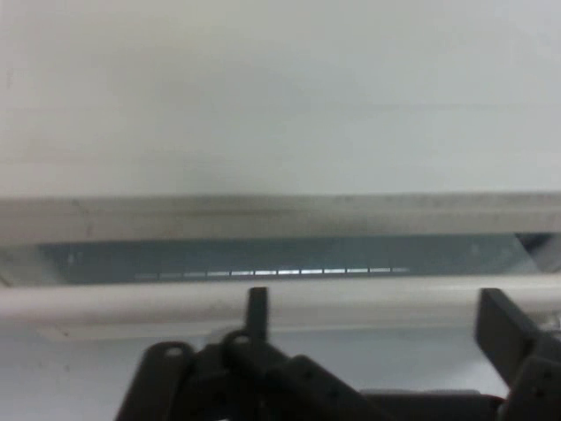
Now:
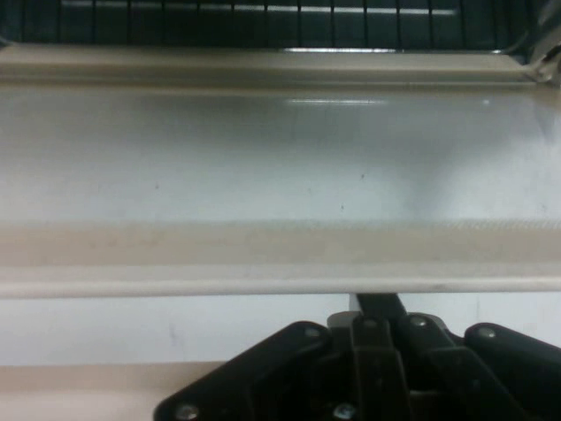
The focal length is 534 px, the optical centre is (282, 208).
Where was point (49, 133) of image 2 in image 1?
[122, 365]
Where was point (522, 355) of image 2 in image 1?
on the gripper
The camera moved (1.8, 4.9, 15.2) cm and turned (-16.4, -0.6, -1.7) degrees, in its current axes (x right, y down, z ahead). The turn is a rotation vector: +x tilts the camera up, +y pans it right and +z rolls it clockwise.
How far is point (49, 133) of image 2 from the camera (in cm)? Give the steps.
Same point in image 1: (122, 365)
Lens distortion: small
Corrected for the turn = (122, 365) rotated by (16.4, 0.6, 1.7) degrees = (132, 203)
Disparity in x = 132 − 49 = 83 px
Pixels from centre = 132 − 282 = -150 px
Depth = (focal length × move right − pixels from centre × move ahead) / disparity = (534 × 1.8 − (-150) × 15.2) / 83 = (961.2 − (-2280)) / 83 = 3241.2 / 83 = 39.1 cm
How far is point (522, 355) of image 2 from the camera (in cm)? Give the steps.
Same point in image 1: it moves with the camera, so can't triangulate
Depth ≈ 12.6 cm
